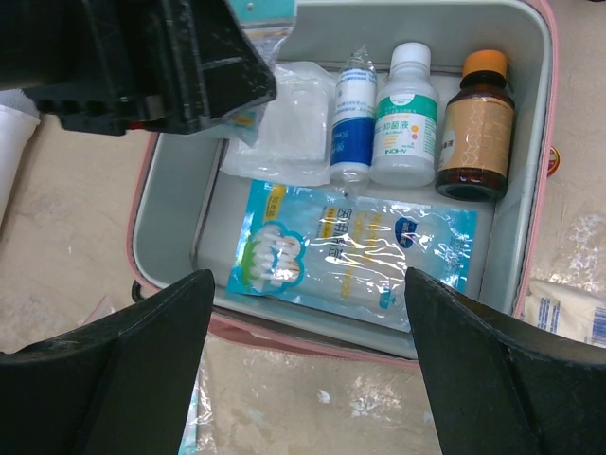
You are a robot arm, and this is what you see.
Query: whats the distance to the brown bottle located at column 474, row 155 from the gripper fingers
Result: 15.1cm.
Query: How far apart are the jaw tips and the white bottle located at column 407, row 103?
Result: 16.2cm.
